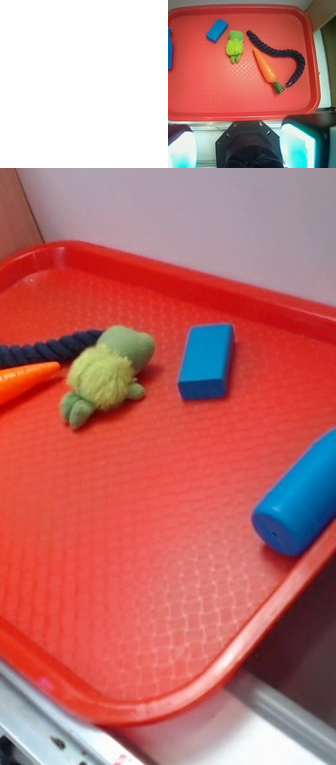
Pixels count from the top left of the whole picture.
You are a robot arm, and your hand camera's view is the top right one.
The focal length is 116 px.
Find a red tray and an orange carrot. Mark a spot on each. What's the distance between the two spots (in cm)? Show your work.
Red tray: pixel (234, 105), depth ~ 29.3 cm
Orange carrot: pixel (264, 66), depth ~ 27.8 cm
Difference across the image ~ 12.1 cm
Depth difference = 29.3 - 27.8 = 1.5 cm
Distance = sqrt(difference across the image**2 + depth difference**2) = sqrt(12.1**2 + 1.5**2) = 12.2 cm
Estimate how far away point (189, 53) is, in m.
0.307
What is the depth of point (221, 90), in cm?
29.6
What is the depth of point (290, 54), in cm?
29.0
